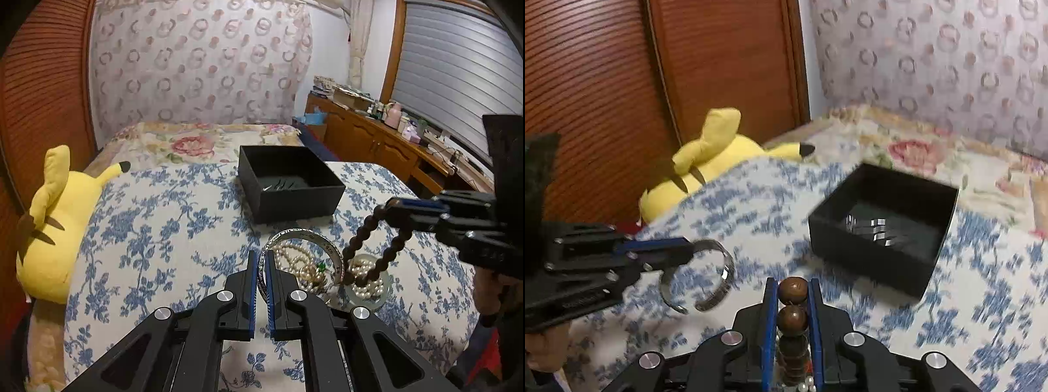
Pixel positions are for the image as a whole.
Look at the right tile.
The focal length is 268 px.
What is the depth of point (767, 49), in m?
1.042
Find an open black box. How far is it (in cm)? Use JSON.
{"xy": [923, 272], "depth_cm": 20.1}
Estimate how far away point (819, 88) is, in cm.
218.5
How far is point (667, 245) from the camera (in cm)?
18.0
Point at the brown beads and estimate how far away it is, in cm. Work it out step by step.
Pixel: (791, 291)
Endpoints: (778, 290), (807, 290)
Size in pixels = 807 − 778 = 29 px
Physical size ≈ 1.3 cm
Distance from the camera = focal length × physical size ÷ size in pixels = 268 × 1.3 ÷ 29 = 12.0 cm
